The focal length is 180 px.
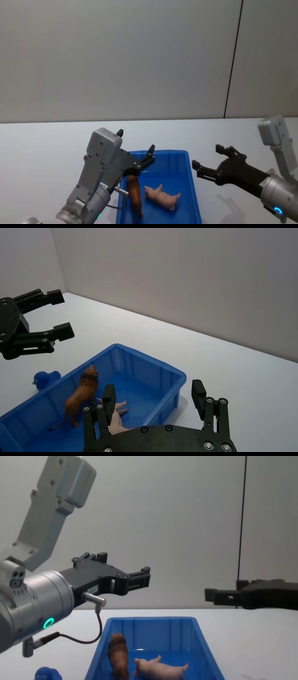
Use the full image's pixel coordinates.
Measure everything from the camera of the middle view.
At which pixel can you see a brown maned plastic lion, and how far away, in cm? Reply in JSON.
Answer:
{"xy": [82, 393], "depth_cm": 32.0}

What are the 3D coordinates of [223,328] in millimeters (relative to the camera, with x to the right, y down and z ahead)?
(212, -33, 514)

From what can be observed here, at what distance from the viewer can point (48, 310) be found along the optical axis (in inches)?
28.71

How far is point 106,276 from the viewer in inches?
27.34

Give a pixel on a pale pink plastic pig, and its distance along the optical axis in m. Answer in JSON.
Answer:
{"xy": [119, 422], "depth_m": 0.299}

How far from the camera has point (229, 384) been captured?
38.8 centimetres

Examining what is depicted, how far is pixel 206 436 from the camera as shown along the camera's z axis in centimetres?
10.4

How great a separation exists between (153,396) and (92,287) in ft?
1.940

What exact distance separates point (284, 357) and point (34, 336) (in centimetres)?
52.8

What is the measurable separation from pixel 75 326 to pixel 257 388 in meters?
0.553

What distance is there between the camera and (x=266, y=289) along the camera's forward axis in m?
0.408

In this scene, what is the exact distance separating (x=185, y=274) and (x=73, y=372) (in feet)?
1.255

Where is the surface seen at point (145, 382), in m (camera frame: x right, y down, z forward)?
(-0.005, 0.090, 0.389)

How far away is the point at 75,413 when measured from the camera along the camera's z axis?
1.032 ft

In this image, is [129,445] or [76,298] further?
[76,298]

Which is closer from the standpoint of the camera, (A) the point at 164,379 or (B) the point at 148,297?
(A) the point at 164,379

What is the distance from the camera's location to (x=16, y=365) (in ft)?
1.519

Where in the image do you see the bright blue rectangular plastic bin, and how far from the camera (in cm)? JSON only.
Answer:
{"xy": [156, 366], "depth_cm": 34.6}

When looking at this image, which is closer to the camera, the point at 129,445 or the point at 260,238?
the point at 129,445

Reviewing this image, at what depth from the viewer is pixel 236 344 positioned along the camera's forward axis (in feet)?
1.635
